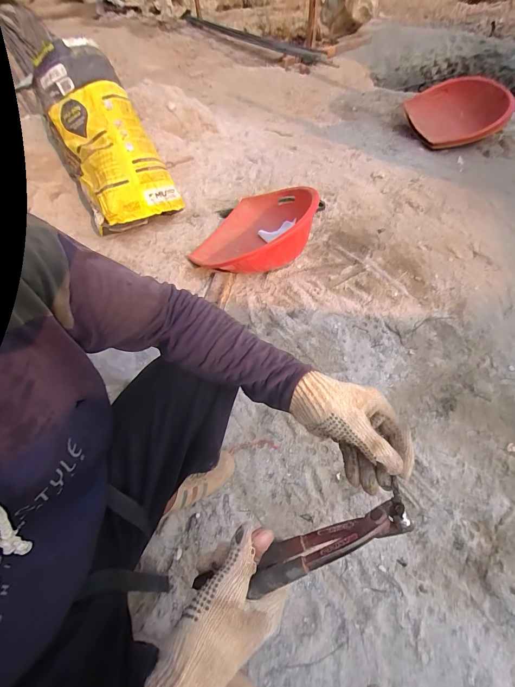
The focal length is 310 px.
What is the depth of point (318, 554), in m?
0.269
